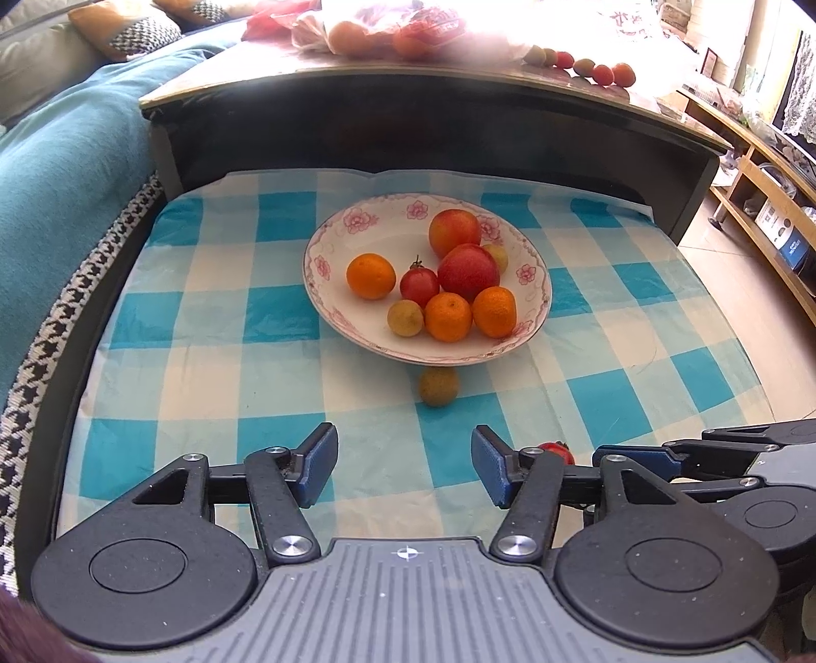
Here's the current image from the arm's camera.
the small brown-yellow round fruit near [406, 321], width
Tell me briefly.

2.4 cm, roughly.

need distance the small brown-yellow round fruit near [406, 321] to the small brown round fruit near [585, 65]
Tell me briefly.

They're about 37.7 cm apart.

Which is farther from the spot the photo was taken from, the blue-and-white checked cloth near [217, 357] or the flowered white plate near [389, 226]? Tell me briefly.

That would be the flowered white plate.

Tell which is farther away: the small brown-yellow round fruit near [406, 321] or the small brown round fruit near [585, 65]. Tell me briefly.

That's the small brown round fruit.

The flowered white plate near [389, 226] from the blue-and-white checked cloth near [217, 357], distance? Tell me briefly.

Looks like 18.3 cm.

